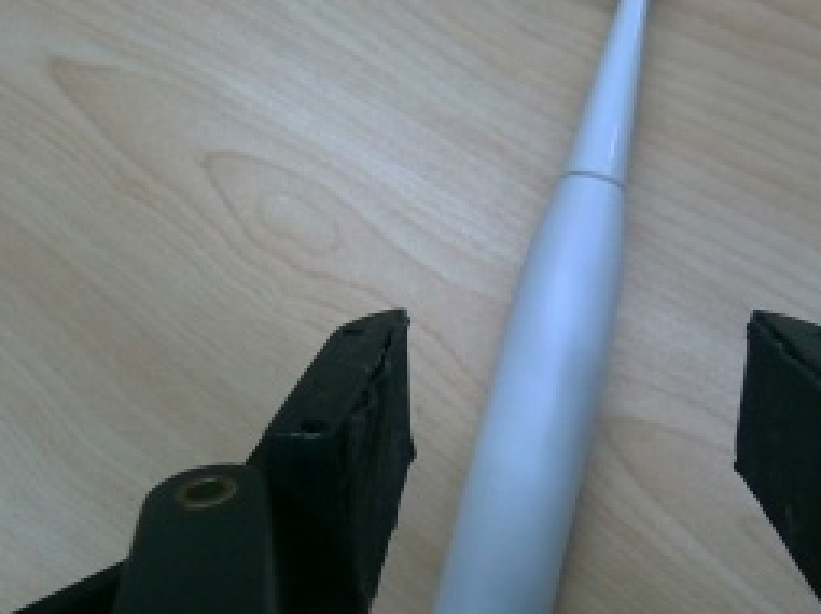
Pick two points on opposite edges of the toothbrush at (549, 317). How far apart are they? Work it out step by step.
Real span ≈ 2.3 cm
Endpoints: (512, 309), (610, 331)
Apparent span = √((610 - 512)² + (331 - 309)²) = 100 px
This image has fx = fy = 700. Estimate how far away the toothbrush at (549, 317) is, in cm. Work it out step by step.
Depth = focal length × real span / apparent span = 700 × 2.3 / 100 = 16.1 cm
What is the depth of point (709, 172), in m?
0.18
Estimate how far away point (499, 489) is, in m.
0.15
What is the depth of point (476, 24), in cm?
19.2
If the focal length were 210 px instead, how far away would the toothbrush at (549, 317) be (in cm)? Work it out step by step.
Depth = focal length × real span / apparent span = 210 × 2.3 / 100 = 4.8 cm
